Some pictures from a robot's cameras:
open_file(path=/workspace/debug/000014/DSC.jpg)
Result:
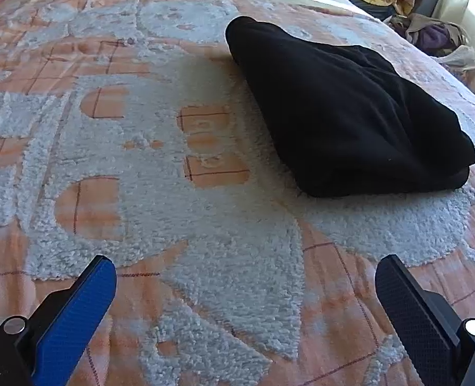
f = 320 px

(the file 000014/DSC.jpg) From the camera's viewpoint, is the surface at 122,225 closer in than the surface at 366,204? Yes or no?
yes
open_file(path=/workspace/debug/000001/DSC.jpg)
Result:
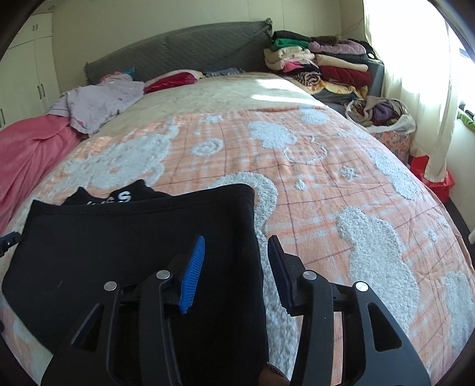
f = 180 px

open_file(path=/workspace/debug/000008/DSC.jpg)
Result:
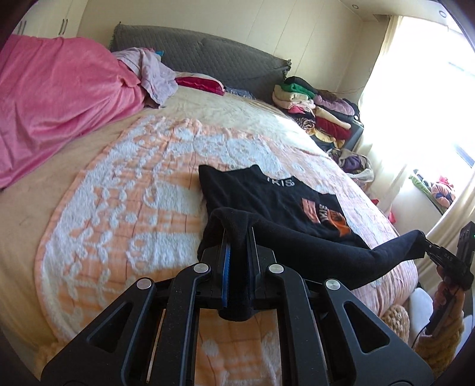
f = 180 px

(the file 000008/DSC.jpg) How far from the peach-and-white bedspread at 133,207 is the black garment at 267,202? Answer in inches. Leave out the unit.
9.9
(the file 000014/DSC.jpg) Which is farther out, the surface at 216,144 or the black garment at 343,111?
surface at 216,144
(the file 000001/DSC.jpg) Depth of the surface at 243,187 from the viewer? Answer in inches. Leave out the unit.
7.4
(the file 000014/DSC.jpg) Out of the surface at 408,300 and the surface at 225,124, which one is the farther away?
surface at 225,124
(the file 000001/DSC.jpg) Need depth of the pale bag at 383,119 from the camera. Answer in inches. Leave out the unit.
33.4
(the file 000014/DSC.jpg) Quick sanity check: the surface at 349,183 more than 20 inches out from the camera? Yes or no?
no
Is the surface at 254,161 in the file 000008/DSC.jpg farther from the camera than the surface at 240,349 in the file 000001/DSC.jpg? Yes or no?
yes
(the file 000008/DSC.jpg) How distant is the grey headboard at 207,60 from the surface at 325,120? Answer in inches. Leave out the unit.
56.9
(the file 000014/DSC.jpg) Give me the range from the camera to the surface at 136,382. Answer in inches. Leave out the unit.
5.2
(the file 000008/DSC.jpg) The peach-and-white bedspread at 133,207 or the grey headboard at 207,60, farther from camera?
grey headboard
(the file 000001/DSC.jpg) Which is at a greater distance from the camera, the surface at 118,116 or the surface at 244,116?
surface at 118,116
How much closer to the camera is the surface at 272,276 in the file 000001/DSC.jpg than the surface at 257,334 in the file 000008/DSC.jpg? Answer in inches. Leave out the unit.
1.3
